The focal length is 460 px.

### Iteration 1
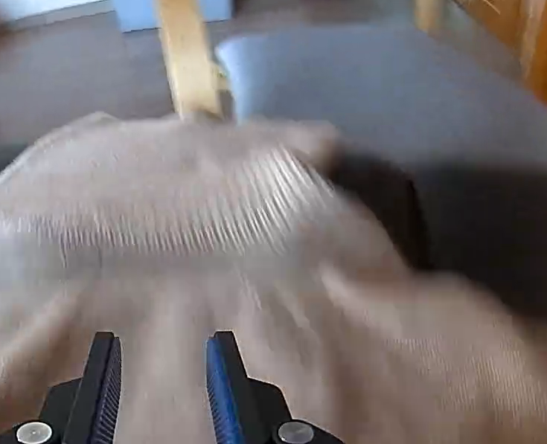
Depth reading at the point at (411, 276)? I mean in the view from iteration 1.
20.1 centimeters

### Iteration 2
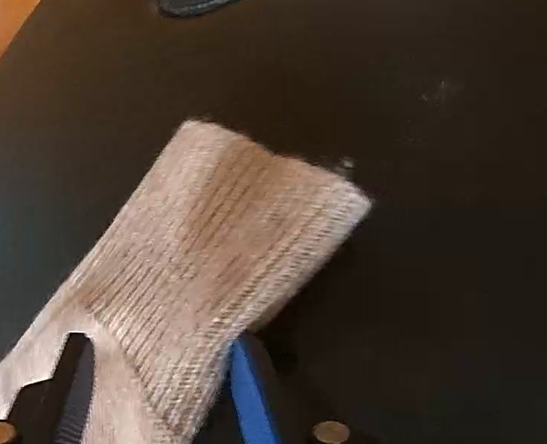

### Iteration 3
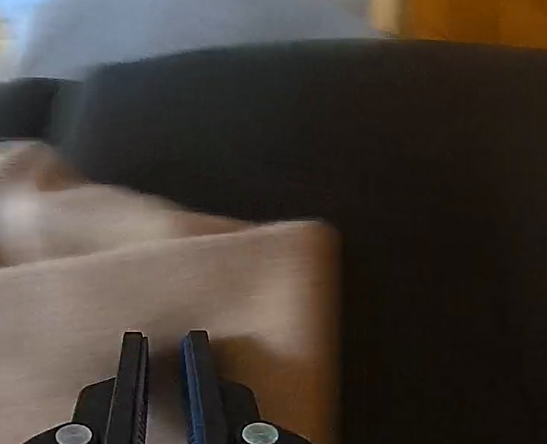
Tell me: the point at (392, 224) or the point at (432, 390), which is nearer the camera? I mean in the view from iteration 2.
the point at (432, 390)

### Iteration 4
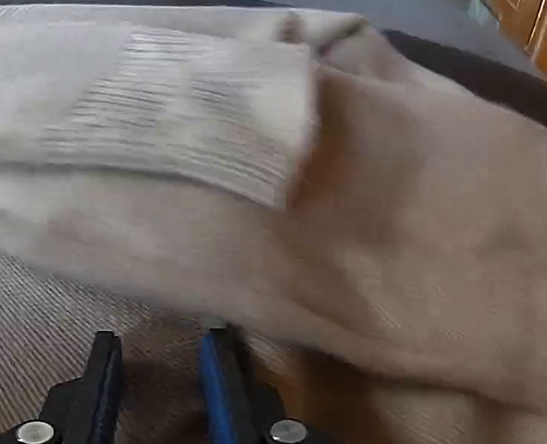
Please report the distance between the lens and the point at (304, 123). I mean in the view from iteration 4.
14.7 centimeters
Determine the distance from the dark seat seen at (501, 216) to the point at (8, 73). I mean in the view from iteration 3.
52.0 centimeters

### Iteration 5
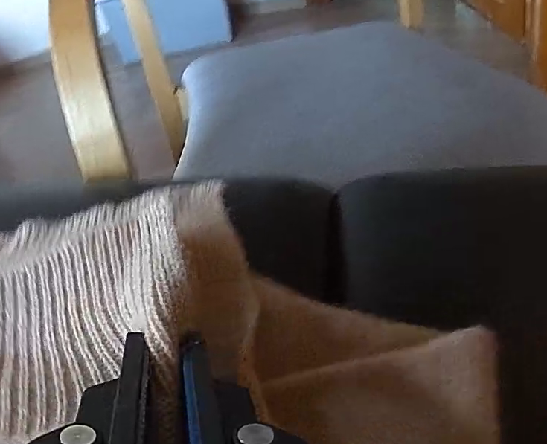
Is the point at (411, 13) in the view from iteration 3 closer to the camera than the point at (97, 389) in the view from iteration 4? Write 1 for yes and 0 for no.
0
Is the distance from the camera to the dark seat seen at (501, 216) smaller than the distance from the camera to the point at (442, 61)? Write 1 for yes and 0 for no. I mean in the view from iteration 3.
1

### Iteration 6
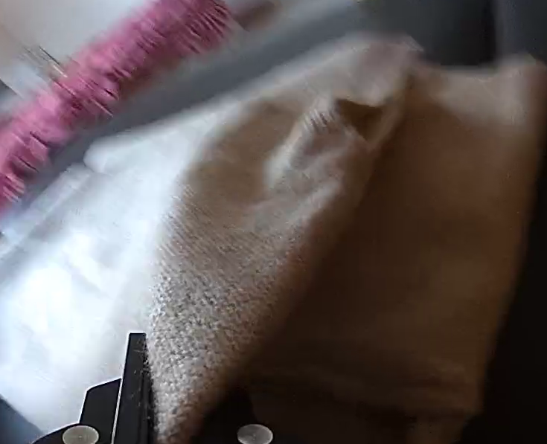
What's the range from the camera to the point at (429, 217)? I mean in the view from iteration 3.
19.3 centimeters
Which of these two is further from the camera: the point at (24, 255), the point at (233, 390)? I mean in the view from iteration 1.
the point at (24, 255)
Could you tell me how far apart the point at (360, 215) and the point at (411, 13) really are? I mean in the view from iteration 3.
36.9 centimeters
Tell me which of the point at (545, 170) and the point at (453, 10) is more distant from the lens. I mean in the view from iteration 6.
the point at (453, 10)
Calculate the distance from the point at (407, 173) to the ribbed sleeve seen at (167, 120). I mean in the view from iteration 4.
8.4 centimeters
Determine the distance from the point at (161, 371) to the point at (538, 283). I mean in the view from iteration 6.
11.9 centimeters
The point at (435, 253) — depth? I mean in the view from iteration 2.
13.6 centimeters
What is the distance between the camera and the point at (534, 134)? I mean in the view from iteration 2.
13.8 centimeters
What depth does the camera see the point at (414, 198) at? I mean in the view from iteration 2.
14.7 centimeters
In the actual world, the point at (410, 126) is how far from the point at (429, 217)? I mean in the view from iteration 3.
6.3 centimeters
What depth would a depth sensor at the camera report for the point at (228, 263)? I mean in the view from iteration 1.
19.8 centimeters
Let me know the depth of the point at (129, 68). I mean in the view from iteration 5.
188.0 centimeters
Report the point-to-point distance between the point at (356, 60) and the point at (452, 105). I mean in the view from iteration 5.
15.0 centimeters
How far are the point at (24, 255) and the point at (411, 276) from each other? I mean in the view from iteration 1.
18.0 centimeters
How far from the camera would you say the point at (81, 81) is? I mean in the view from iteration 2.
27.9 centimeters
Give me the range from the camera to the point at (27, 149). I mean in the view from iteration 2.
27.1 centimeters
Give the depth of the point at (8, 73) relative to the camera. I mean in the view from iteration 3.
45.5 centimeters
